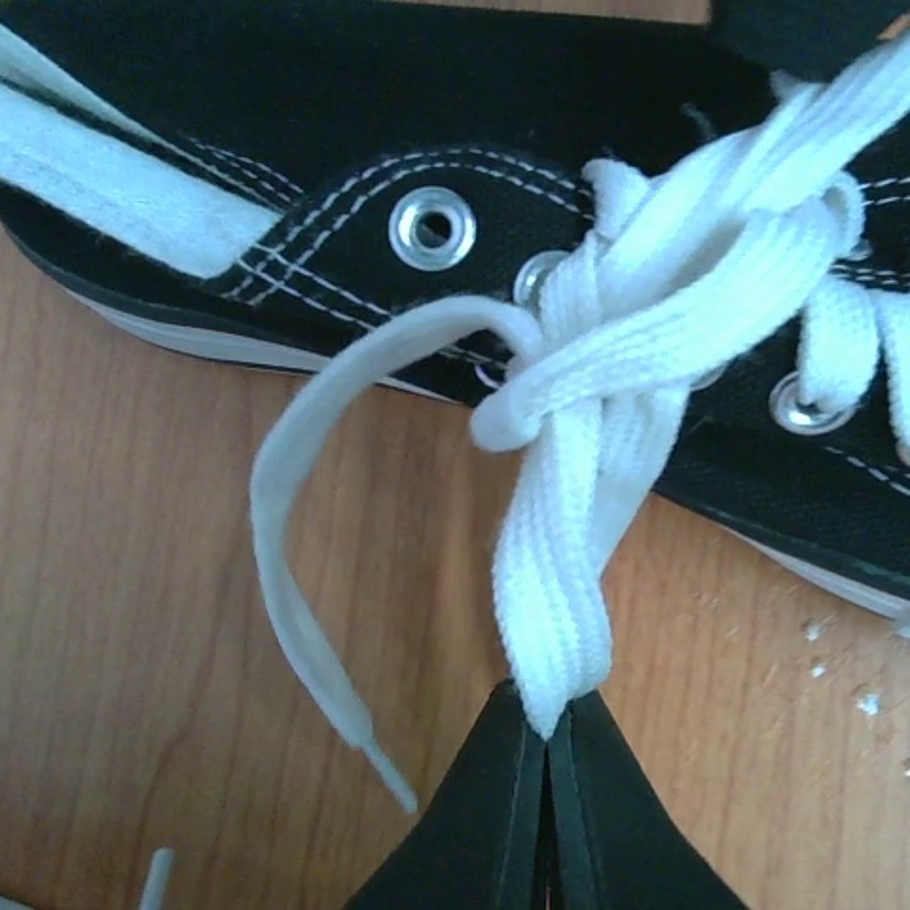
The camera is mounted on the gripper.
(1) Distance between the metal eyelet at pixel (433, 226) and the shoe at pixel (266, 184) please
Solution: around 0.04m
